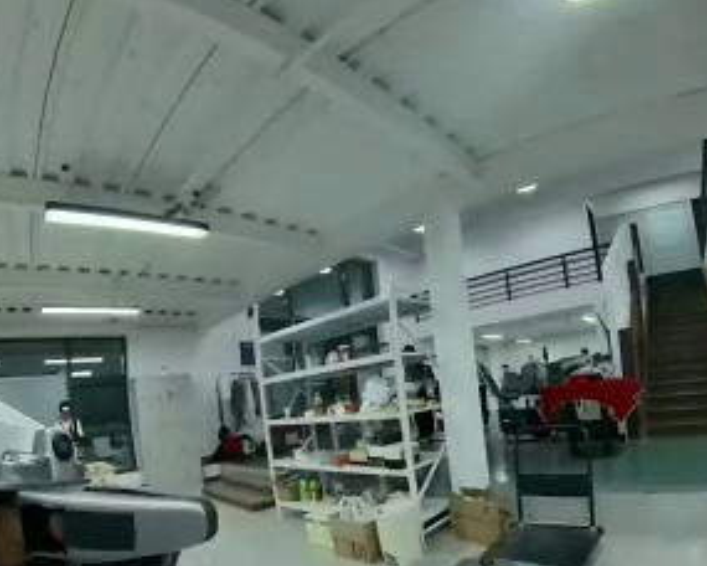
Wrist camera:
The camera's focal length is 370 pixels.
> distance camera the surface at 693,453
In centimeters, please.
around 205.3 cm
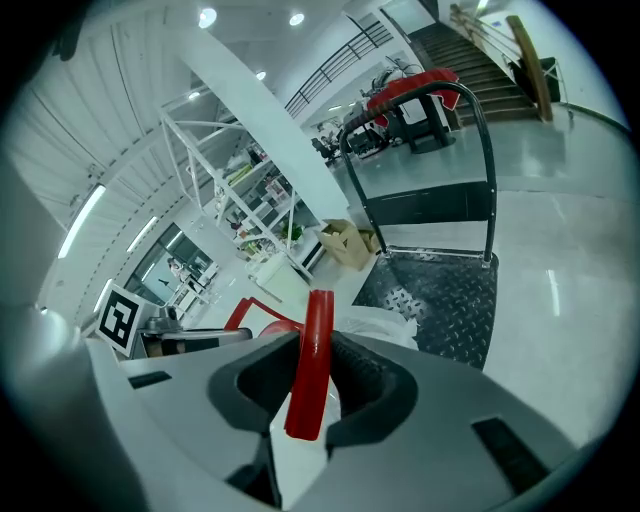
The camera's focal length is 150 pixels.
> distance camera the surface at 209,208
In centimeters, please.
around 456.9 cm
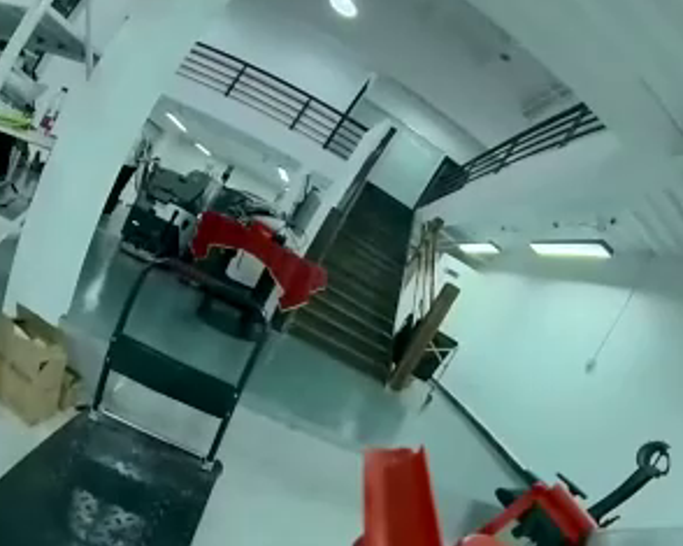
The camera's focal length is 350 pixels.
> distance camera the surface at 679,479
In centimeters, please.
around 134.6 cm
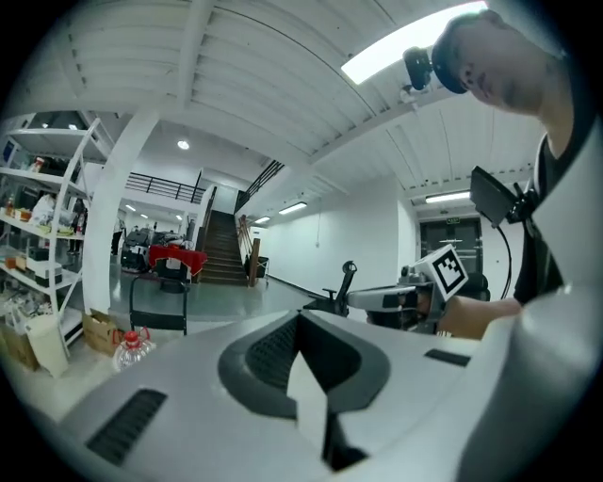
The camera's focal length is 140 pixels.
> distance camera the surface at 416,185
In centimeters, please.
around 236.9 cm
